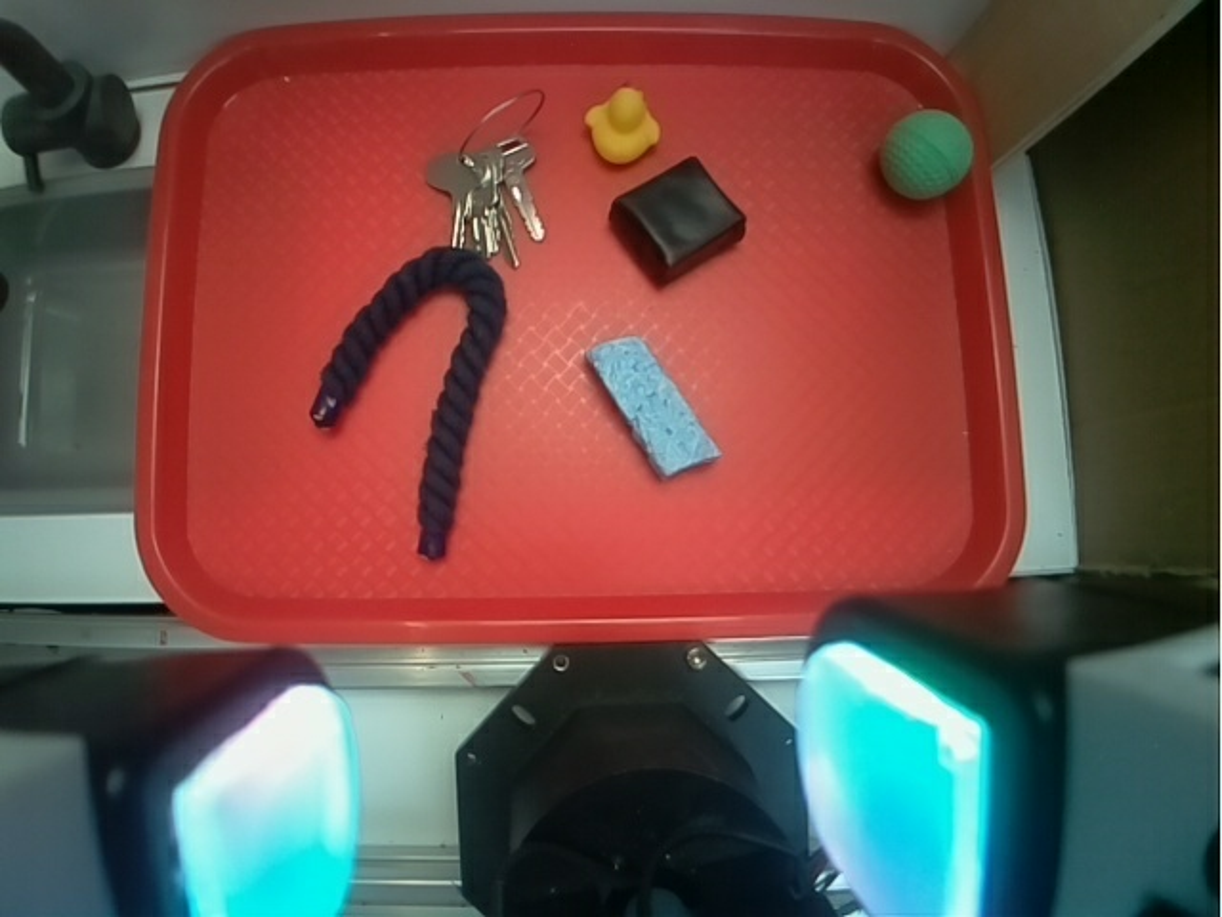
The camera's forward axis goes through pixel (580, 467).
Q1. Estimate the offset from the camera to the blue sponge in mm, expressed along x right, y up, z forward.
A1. (32, 28, 276)

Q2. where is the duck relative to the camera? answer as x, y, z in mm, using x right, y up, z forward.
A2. (20, 160, 292)

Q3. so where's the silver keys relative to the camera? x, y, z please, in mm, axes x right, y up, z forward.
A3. (-45, 134, 301)

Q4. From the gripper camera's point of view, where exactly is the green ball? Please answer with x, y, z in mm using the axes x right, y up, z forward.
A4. (162, 146, 283)

